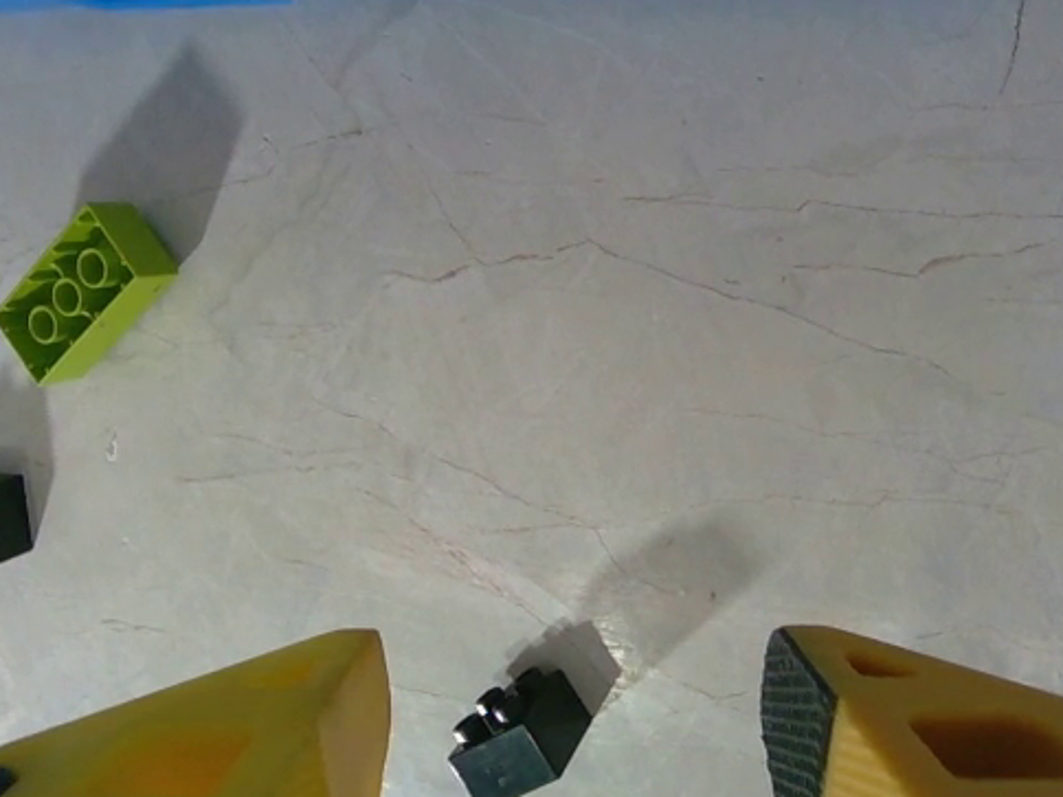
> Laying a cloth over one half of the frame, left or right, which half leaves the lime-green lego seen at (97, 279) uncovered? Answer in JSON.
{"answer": "right"}
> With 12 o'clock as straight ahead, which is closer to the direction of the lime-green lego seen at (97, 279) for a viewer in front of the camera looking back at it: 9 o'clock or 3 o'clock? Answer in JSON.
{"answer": "3 o'clock"}
